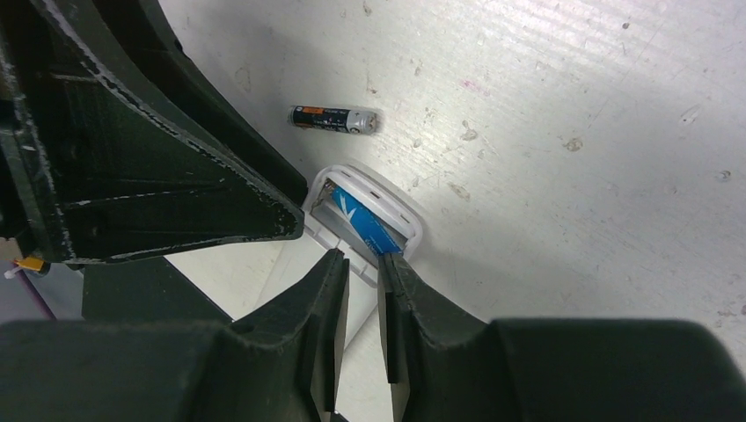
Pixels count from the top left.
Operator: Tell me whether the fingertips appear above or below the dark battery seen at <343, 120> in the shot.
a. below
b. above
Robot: a. below
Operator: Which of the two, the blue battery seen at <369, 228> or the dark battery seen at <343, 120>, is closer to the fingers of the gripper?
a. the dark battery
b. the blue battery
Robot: b. the blue battery
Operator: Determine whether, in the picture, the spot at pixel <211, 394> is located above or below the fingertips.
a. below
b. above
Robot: a. below
